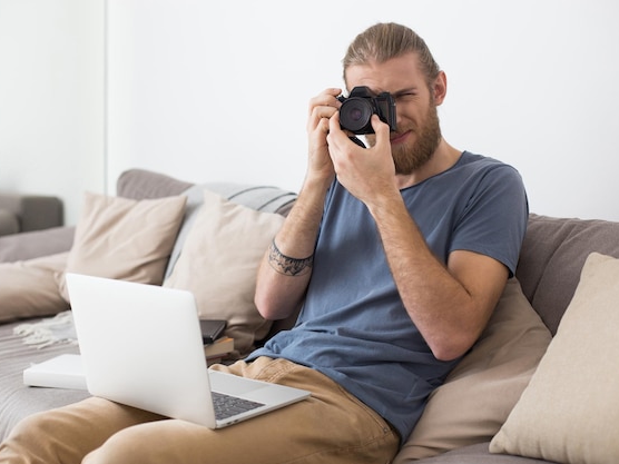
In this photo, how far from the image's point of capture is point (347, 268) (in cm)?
184

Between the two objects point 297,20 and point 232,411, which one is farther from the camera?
point 297,20

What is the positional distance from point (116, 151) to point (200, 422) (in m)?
2.54

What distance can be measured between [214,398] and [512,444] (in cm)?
50

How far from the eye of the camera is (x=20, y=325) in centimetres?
255

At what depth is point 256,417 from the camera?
150 centimetres

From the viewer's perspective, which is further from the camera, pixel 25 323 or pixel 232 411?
pixel 25 323

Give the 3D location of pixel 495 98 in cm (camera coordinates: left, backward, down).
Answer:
(-46, -227, -33)

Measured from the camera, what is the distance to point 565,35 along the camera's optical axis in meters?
2.12

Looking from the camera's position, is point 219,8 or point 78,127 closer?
point 219,8

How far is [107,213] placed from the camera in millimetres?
2786

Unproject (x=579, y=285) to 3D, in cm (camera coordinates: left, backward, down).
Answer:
(-48, -166, 10)

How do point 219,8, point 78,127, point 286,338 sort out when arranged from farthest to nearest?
1. point 78,127
2. point 219,8
3. point 286,338

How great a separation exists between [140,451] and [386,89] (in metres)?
0.85

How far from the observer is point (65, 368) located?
79.8 inches

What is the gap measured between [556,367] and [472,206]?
14.0 inches

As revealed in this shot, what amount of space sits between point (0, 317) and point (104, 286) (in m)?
1.21

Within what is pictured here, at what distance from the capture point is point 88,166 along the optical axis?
3.88 m

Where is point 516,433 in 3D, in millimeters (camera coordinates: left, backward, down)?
(-337, -1514, 329)

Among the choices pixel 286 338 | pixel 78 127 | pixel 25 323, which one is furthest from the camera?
pixel 78 127

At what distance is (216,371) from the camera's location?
1.75 m

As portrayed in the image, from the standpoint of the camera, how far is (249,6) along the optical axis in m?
3.03

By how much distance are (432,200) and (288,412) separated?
522mm
